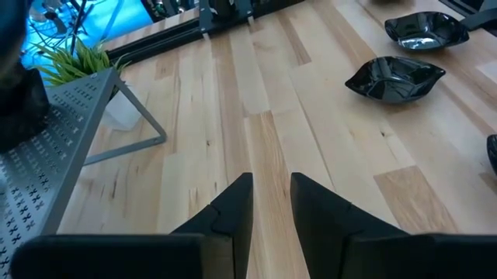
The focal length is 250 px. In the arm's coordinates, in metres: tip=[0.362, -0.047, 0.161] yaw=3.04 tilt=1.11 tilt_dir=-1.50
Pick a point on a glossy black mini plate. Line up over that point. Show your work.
Glossy black mini plate: pixel (394, 80)
Going straight down, the gripper lands at: (323, 277)
Error right in the image ≈ 0.128 m
Error up in the image ≈ 0.202 m
Image right, in the arm's axes = (cos(yaw), sin(yaw)) = (cos(3.04), sin(3.04)) = (-0.995, 0.101)
Image up, in the arm's axes = (-sin(yaw), cos(yaw)) = (-0.101, -0.995)
Move = error right · image right + error up · image up = 0.128 · (-0.995, 0.101) + 0.202 · (-0.101, -0.995) = (-0.148, -0.188) m
New position = tip + move = (0.362, -0.047) + (-0.148, -0.188) = (0.214, -0.235) m
Distance to move = √((-0.148)² + (-0.188)²) = 0.239 m
Lined up to begin with (within 0.02 m)? 0.239 ≥ 0.02, so no
